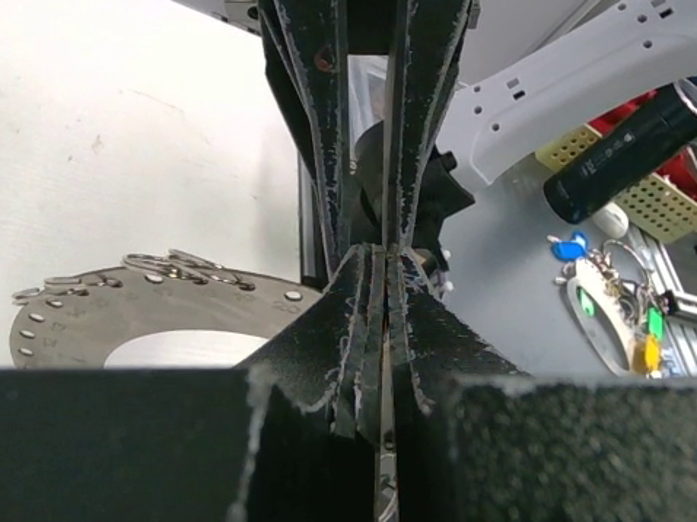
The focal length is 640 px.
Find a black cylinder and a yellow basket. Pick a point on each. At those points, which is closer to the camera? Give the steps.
Black cylinder: at (678, 114), depth: about 67.1 cm
Yellow basket: at (665, 213), depth: about 86.2 cm
Comparison: 67.1 < 86.2
Closer: black cylinder
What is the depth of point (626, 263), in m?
0.808
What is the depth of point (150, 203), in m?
0.463
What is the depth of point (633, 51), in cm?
40.7
